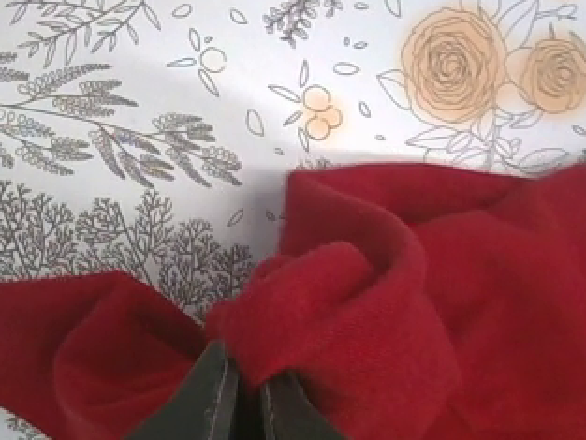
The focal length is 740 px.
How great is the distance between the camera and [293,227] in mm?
234

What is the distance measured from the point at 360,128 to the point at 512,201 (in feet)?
0.194

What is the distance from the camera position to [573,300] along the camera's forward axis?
9.94 inches

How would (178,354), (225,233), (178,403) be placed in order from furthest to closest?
1. (225,233)
2. (178,354)
3. (178,403)

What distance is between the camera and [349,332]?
5.41 inches

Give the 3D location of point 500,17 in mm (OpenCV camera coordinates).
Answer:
(72, -70, 266)

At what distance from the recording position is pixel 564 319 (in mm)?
252

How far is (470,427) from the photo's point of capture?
25.5 centimetres

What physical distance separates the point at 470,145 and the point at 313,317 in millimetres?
152

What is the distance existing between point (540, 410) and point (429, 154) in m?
0.097

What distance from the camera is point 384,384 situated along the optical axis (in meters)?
0.151

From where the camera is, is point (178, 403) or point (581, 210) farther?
point (581, 210)

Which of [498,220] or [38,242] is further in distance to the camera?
[498,220]

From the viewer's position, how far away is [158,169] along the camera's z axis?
0.236 meters

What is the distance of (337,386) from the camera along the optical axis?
0.141 m

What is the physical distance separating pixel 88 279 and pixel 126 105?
5.6cm

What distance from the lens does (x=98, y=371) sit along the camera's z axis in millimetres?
209

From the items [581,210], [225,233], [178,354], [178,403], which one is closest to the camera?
[178,403]

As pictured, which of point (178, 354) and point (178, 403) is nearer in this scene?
point (178, 403)

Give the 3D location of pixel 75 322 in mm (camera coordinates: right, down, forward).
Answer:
(-66, 31, 218)

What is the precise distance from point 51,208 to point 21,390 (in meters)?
0.057

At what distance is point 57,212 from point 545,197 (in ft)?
0.547

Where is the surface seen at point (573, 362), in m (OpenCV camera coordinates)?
(0.096, 0.049, 0.253)
